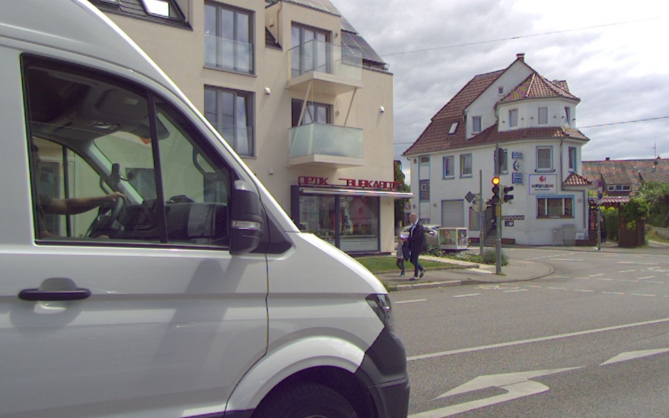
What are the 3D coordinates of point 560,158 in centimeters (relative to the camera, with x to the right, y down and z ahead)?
(1591, -341, 4210)

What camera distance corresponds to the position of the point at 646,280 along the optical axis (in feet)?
56.0

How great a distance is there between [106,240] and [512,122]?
144 ft

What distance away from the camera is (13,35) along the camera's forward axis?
2087mm

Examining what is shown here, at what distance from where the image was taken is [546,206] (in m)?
42.2

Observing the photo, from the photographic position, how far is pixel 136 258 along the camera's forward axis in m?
2.27

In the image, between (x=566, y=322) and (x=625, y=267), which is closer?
(x=566, y=322)

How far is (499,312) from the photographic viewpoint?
10.2m

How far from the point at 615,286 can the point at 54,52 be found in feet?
51.0

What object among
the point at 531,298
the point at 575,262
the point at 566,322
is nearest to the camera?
the point at 566,322

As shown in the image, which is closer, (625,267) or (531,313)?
(531,313)

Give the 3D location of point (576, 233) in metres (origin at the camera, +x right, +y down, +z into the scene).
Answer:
(16.69, 1.66, 41.41)

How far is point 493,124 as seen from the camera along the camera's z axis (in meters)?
44.9

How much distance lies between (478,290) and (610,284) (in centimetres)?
419

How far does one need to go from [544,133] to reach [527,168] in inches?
103

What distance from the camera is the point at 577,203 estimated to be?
137 feet

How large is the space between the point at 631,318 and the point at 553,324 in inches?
58.4

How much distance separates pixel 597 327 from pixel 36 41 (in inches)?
339

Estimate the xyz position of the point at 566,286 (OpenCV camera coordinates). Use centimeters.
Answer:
(583, 189, 1506)

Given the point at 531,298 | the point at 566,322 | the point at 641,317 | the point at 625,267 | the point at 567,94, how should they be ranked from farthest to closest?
the point at 567,94, the point at 625,267, the point at 531,298, the point at 641,317, the point at 566,322

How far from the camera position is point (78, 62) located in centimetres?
222

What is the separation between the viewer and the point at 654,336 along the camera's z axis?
8.04 metres
